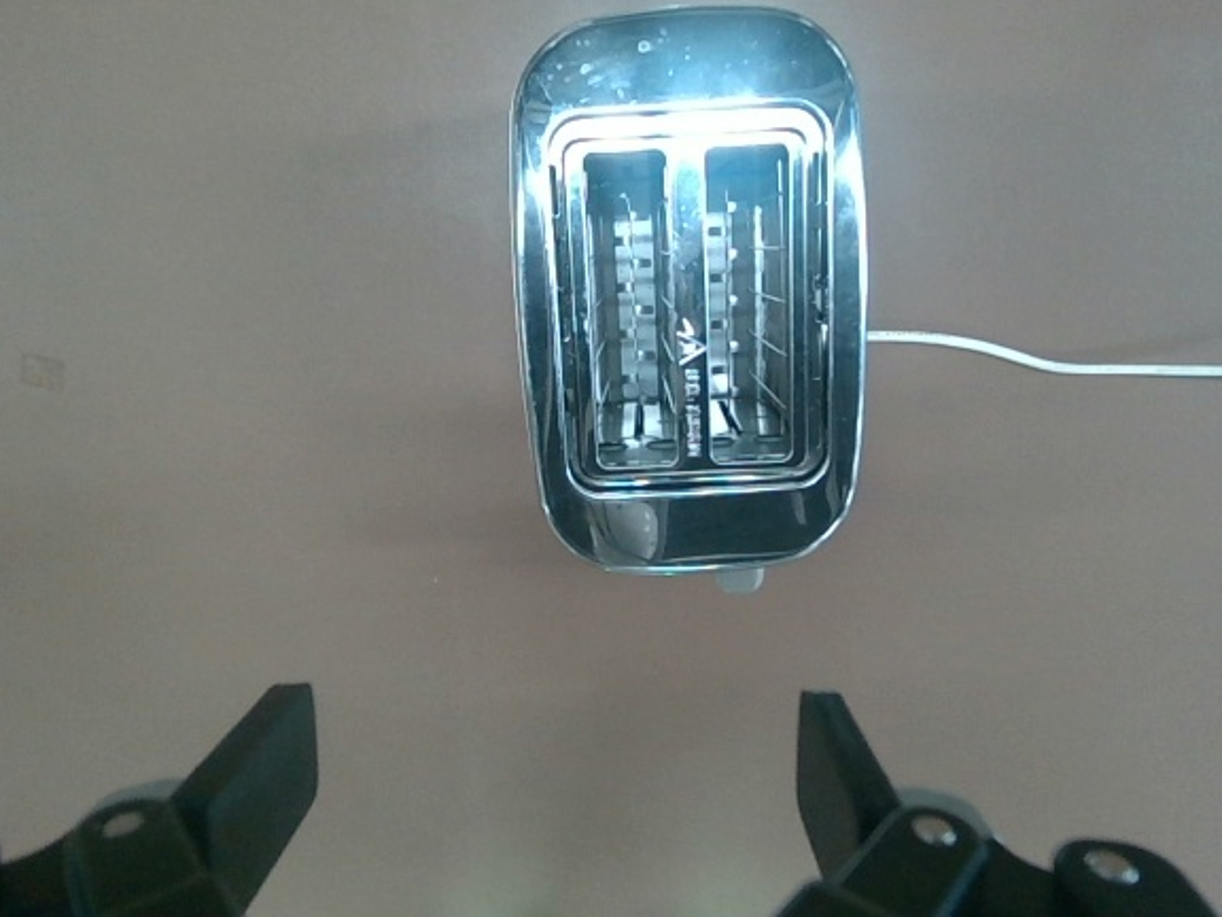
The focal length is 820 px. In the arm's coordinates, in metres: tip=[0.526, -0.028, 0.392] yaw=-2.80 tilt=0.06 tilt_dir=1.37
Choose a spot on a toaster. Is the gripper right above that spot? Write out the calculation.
Toaster: at (688, 313)
Where the gripper would land: (605, 462)
Error right in the image ~ 0.038 m
Error up in the image ~ 0.067 m
Image right, in the arm's axes = (cos(yaw), sin(yaw)) = (cos(-2.80), sin(-2.80)) = (-0.942, -0.335)
Image up, in the arm's axes = (-sin(yaw), cos(yaw)) = (0.335, -0.942)
Move = error right * image right + error up * image up = 0.038 * (-0.942, -0.335) + 0.067 * (0.335, -0.942) = (-0.013, -0.076) m
New position = tip + move = (0.526, -0.028) + (-0.013, -0.076) = (0.513, -0.104) m
Length of the move = sqrt((-0.013)**2 + (-0.076)**2) = 0.077 m
Lined up (within 0.02 m)? 0.077 >= 0.02, so no
